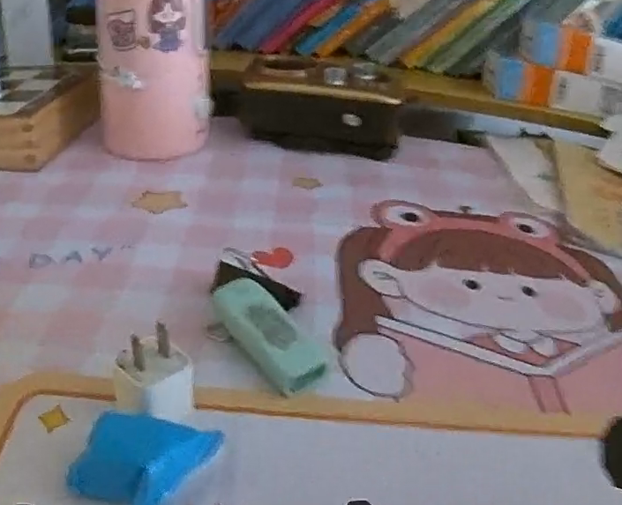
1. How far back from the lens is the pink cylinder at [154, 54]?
17.8 inches
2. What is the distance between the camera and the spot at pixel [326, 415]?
11.0 inches
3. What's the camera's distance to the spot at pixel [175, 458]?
8.6 inches
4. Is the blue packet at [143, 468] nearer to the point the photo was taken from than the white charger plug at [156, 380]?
yes
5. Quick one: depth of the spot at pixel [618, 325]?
14.4 inches
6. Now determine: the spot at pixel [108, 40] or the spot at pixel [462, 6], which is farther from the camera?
the spot at pixel [462, 6]
